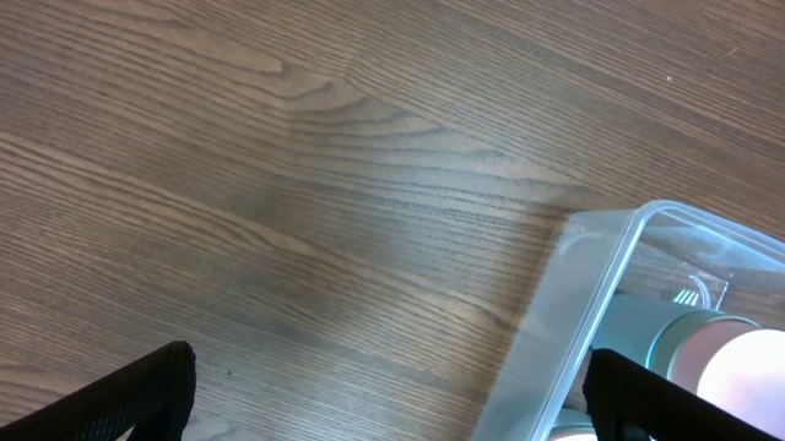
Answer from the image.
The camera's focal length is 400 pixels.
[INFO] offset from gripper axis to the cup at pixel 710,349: Right by 173 millimeters / down by 85 millimeters.
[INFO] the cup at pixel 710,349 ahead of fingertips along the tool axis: 92 millimeters.
